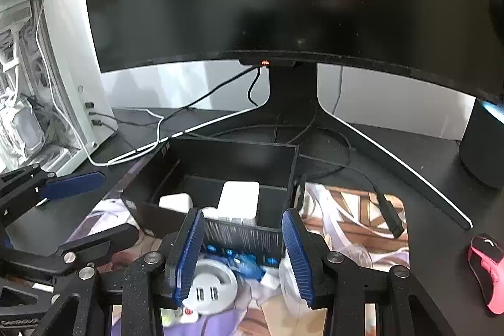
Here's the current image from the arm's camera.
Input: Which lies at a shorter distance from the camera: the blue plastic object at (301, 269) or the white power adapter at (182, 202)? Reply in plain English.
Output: The blue plastic object at (301, 269) and the white power adapter at (182, 202) differ in depth, and the closer of them is the blue plastic object.
